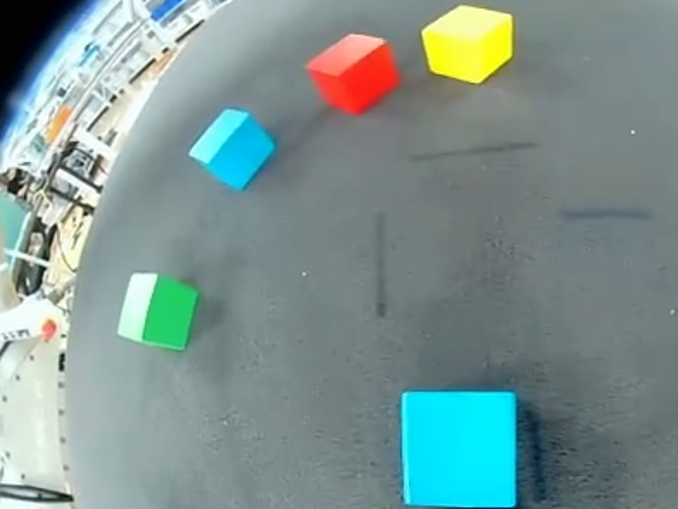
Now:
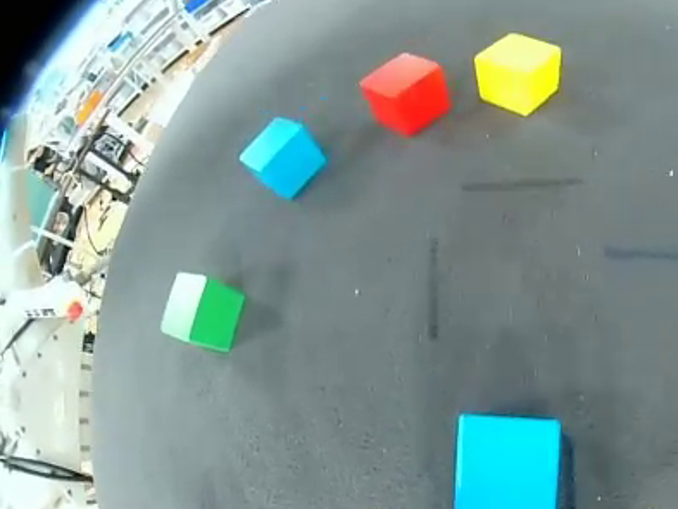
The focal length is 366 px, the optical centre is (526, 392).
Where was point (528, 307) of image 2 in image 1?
[481, 276]
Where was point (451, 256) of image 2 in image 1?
[399, 229]
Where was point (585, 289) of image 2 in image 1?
[542, 253]
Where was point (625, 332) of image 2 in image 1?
[587, 296]
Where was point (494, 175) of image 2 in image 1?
[443, 144]
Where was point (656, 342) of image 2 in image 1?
[622, 305]
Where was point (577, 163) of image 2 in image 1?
[530, 127]
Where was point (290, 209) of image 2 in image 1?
[240, 199]
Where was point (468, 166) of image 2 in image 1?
[417, 138]
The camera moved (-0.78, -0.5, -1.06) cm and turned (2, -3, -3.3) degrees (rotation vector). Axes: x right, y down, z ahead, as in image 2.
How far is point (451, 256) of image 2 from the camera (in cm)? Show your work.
Match in image 1: (399, 229)
Lens distortion: too large to triangulate
Estimated depth ≈ 13.6 cm
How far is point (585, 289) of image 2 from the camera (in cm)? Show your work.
Match in image 1: (542, 253)
Lens distortion: too large to triangulate
Estimated depth ≈ 13.5 cm
